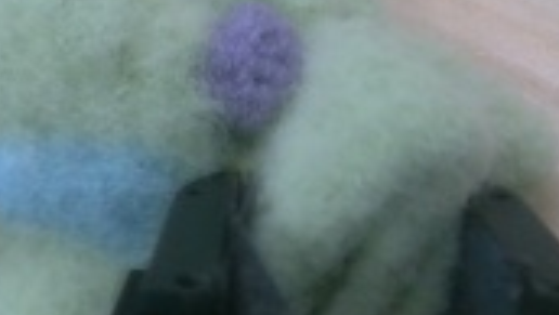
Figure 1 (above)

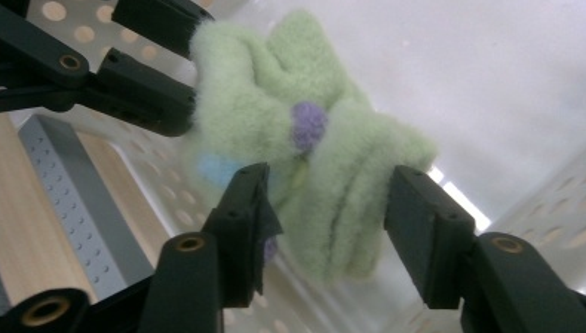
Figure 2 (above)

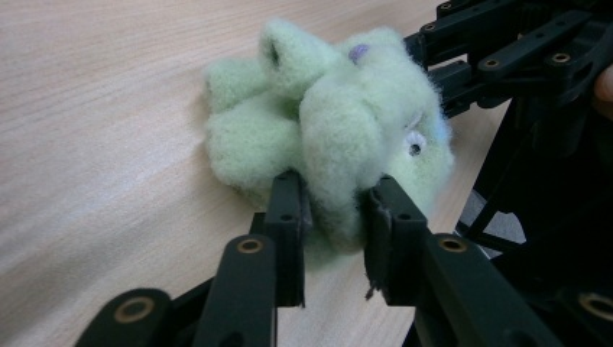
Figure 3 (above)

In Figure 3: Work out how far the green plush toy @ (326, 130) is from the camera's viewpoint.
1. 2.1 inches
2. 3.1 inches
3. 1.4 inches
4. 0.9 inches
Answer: 2
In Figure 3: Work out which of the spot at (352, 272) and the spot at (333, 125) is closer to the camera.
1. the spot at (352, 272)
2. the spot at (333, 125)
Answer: 2
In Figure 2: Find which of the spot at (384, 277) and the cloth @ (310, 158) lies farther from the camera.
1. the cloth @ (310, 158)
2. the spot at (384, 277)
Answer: 2
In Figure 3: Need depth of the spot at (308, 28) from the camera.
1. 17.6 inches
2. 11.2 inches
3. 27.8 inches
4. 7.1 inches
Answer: 4
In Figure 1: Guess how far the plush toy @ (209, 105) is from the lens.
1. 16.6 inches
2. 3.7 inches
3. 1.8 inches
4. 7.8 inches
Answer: 2
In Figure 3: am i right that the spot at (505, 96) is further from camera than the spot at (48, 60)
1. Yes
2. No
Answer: 1
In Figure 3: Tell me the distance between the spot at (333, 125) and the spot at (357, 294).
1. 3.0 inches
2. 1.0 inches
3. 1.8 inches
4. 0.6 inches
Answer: 1
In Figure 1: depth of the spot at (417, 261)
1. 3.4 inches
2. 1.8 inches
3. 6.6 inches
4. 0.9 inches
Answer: 1
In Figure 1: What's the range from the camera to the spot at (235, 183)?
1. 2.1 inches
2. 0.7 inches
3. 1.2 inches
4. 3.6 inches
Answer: 4
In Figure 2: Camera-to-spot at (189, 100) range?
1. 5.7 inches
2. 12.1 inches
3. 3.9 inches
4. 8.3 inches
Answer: 3
